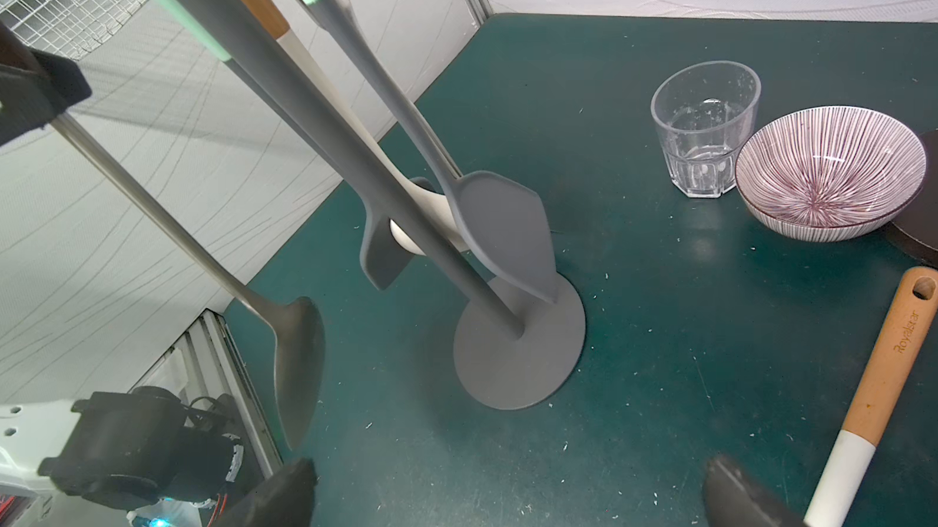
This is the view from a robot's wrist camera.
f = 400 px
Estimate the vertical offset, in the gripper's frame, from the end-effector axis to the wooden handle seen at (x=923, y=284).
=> Down: 50 millimeters.
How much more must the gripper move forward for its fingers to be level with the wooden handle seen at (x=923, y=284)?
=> 174 millimeters.
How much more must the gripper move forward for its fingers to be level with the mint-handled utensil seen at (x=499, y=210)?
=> 219 millimeters.
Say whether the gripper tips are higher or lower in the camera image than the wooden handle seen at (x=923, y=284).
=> Lower.
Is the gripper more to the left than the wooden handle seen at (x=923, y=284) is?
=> Yes.
